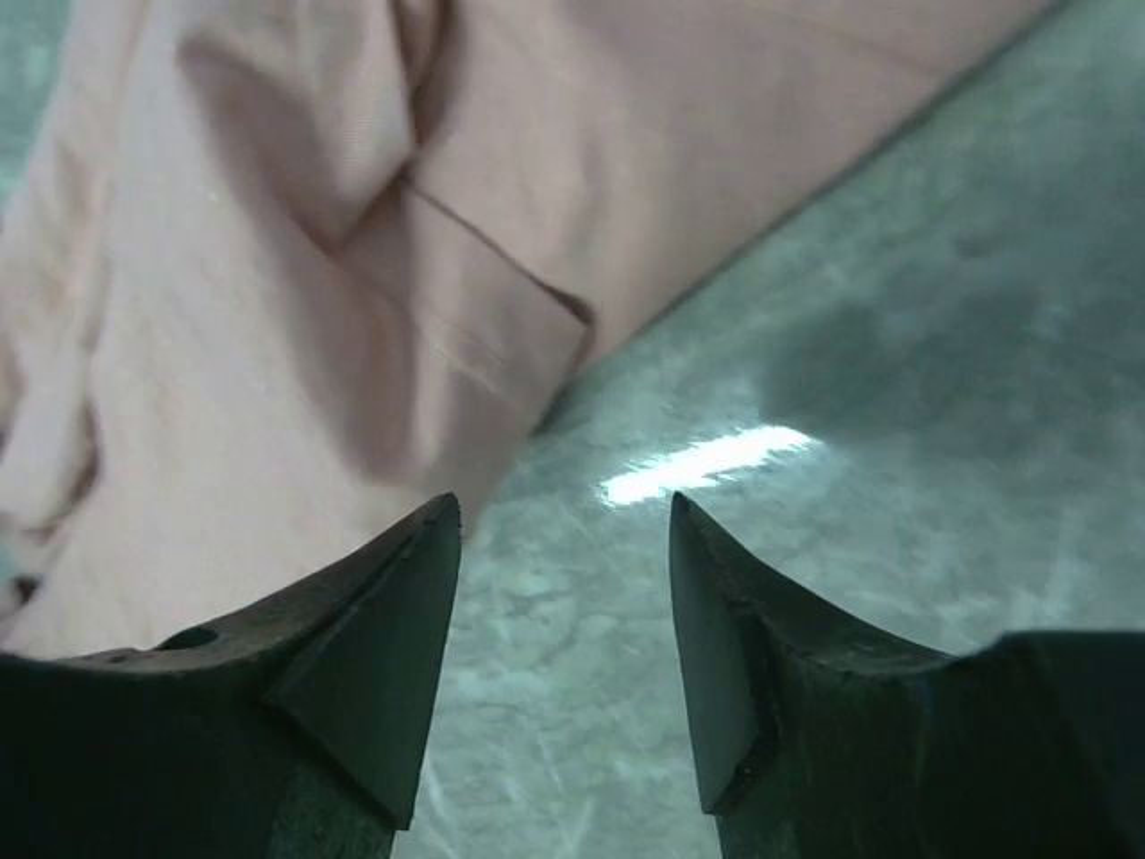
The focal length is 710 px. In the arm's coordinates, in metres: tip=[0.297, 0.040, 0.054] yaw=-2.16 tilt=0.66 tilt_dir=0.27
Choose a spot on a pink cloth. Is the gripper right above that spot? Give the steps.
Pink cloth: at (319, 242)
Spot straight below the gripper: (654, 432)
Offset right in the image ~ -0.068 m
Offset up in the image ~ 0.050 m
Image right, in the arm's axes = (cos(yaw), sin(yaw)) = (cos(-2.16), sin(-2.16)) = (-0.556, -0.831)
Image up, in the arm's axes = (-sin(yaw), cos(yaw)) = (0.831, -0.556)
Move = offset right * image right + offset up * image up = -0.068 * (-0.556, -0.831) + 0.050 * (0.831, -0.556) = (0.079, 0.029) m
Goal = tip + move = (0.297, 0.040) + (0.079, 0.029) = (0.376, 0.069) m
Length of the move = sqrt(0.079**2 + 0.029**2) = 0.084 m
Lined up (within 0.02 m)? 0.084 >= 0.02, so no
